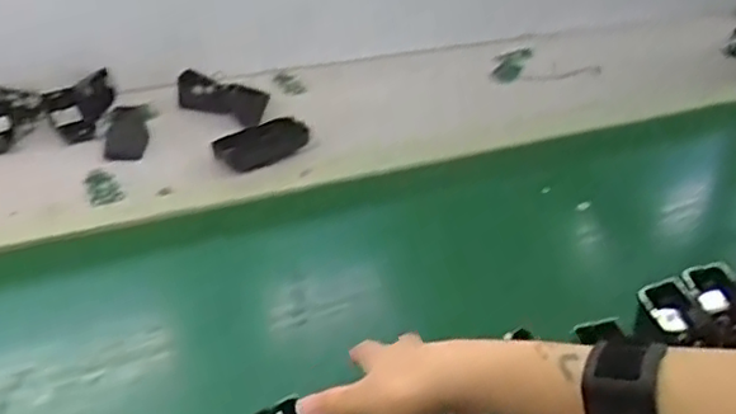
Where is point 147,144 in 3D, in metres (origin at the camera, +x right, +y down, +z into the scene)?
(-0.250, -0.071, 0.872)

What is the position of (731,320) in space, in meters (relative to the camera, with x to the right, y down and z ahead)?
(0.320, 0.100, 0.676)

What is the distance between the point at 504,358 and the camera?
16.07 inches

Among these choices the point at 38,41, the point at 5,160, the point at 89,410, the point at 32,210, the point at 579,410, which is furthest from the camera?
the point at 38,41

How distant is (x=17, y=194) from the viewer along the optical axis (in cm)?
75.8

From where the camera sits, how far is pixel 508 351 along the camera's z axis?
41.1 cm

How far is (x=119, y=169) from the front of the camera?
825 millimetres

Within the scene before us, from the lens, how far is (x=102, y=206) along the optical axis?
0.759m

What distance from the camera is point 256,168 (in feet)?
2.759

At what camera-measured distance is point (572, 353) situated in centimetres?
38.9

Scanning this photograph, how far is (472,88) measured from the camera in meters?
1.060

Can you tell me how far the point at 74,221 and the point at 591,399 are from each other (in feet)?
1.758

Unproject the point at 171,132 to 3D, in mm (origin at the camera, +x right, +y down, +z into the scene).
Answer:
(-228, -86, 891)

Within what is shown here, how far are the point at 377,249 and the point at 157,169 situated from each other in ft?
1.161

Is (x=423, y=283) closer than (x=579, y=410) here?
No

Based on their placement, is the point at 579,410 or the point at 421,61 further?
the point at 421,61

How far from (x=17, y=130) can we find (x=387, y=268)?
504 millimetres

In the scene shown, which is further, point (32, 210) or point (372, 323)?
point (372, 323)

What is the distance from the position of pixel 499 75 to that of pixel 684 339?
1.877 feet

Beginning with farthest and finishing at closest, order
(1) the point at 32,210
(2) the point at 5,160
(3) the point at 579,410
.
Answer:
1. (2) the point at 5,160
2. (1) the point at 32,210
3. (3) the point at 579,410

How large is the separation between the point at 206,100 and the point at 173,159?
4.27 inches

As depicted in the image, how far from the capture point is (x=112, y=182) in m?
0.800

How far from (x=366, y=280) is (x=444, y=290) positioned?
117 millimetres
